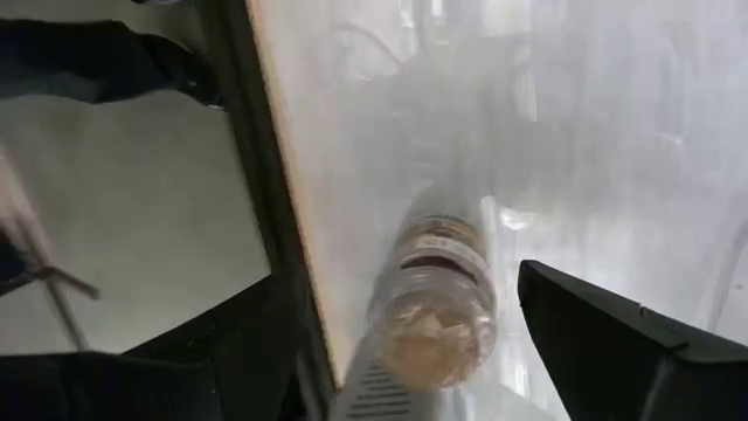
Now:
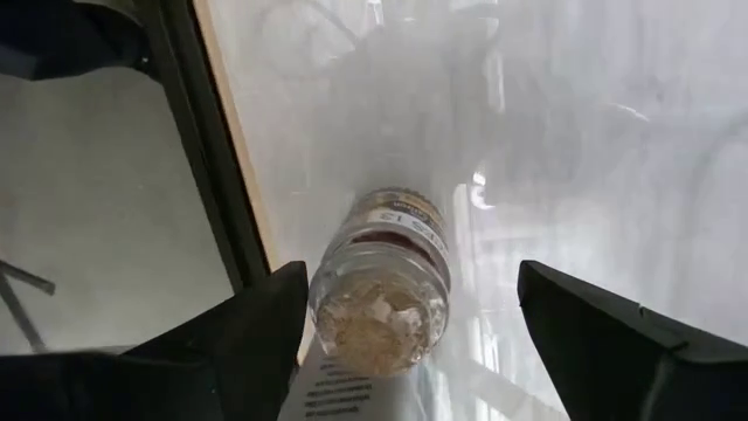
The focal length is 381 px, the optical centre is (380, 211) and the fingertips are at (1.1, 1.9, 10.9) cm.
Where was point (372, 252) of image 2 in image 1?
[423, 275]
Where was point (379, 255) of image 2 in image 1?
[428, 278]
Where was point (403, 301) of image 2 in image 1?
[453, 318]
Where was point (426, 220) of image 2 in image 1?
[468, 243]
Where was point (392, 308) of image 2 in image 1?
[442, 325]
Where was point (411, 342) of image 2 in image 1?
[463, 355]
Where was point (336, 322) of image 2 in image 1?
[393, 339]
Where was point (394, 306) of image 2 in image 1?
[444, 324]
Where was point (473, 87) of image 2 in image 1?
[507, 109]
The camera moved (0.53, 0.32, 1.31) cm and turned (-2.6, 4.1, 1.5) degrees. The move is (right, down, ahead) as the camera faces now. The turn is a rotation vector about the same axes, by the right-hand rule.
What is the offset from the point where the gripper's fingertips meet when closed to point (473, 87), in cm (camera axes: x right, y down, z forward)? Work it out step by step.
In image 1: (507, 109)
Lens distortion: small
With the camera's turn undone = (507, 109) rotated by (2.6, -4.1, -1.5) degrees = (476, 90)
Parallax in x = 476 - 473 = 3 px, too small to triangulate
Estimated depth ~ 13.0 cm
Right of the camera = (x - centre x) * depth / focal length = (473 - 380) * 13.0 / 381 = 3.2 cm
Down from the camera = (y - centre y) * depth / focal length = (87 - 211) * 13.0 / 381 = -4.2 cm
From the fingertips = (right, down, depth) - fingertips = (3.2, -4.2, 13.0) - (1.1, 1.9, 10.9) = (2.1, -6.1, 2.1) cm
Between the fingers? no
